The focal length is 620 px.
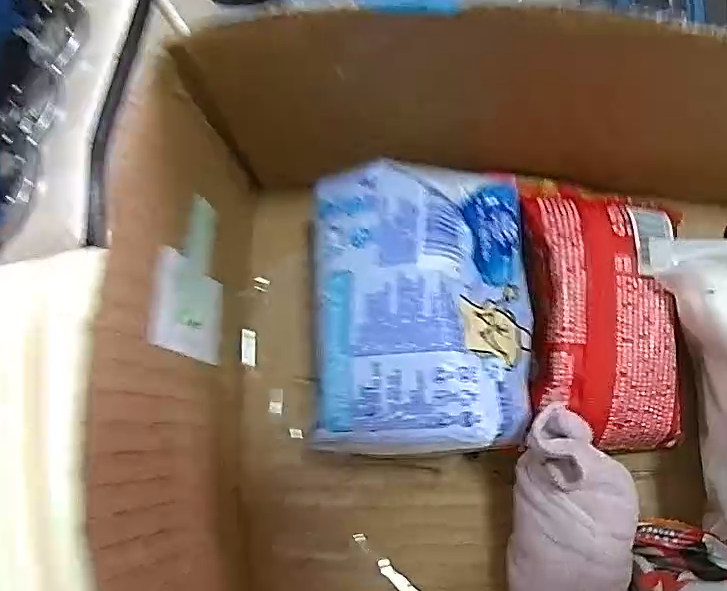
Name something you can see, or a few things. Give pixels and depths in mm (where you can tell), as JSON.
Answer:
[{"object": "blue pack", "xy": [417, 310], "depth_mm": 223}, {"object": "rolled pink-grey cloth", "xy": [563, 575], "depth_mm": 204}, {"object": "open cardboard box", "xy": [587, 87]}, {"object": "red pack", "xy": [607, 324], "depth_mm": 225}]

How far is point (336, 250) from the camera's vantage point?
0.787 ft

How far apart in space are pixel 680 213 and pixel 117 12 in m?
0.782

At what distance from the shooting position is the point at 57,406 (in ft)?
0.972

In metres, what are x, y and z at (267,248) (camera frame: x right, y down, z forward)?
(-0.043, -0.022, 0.268)

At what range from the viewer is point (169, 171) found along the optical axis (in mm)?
200

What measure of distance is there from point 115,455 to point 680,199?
24.9 cm

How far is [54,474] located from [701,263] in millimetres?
324

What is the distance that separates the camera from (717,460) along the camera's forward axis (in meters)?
0.207

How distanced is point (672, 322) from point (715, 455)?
58 millimetres

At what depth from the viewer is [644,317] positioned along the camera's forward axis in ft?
0.742

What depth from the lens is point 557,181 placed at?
0.256 m

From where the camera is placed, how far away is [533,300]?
23.7 centimetres

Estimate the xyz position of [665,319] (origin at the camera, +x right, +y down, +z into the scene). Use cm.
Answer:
(12.1, 0.6, 22.7)

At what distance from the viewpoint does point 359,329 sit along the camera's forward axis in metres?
0.228
